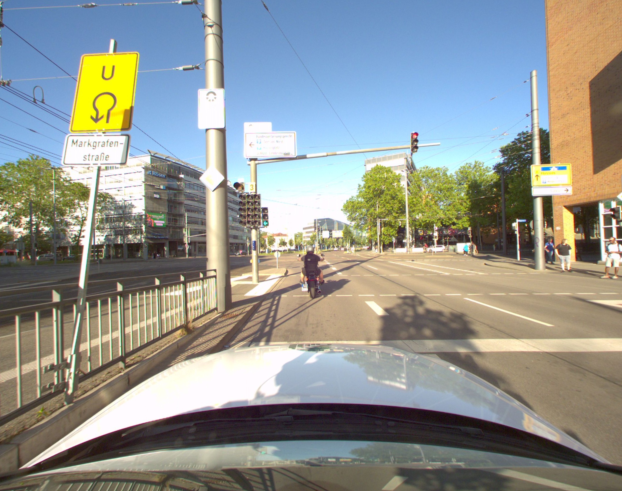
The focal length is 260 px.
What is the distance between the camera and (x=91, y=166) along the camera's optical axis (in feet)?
8.37

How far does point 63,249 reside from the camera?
7066 centimetres

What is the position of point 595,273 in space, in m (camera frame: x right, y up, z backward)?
(13.73, -1.33, -12.89)

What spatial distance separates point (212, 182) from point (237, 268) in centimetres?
1434

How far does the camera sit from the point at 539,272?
14485 millimetres

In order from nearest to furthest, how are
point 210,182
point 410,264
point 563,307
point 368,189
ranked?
point 210,182 < point 563,307 < point 410,264 < point 368,189

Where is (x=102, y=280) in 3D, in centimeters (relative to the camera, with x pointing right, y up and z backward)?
(-1137, -191, -1409)

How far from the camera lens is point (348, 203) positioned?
205 feet

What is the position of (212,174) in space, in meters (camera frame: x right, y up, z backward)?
(-2.26, 1.61, -5.95)

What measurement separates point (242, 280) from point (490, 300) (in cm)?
923

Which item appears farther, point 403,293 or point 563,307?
point 403,293

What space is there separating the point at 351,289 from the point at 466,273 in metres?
9.05

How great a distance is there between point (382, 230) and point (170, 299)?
6025cm

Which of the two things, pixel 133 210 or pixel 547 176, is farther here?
pixel 133 210

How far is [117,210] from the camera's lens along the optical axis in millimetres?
63041

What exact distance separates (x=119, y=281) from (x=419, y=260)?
80.0 ft

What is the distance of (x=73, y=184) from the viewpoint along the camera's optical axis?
152 ft

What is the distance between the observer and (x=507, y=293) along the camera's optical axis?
8.50 m

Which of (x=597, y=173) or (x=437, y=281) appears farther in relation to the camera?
(x=597, y=173)

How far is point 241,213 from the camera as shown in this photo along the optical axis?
11211 mm

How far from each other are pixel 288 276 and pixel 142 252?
61.3m

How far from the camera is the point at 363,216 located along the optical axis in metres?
66.9

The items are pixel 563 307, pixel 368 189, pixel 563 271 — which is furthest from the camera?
pixel 368 189
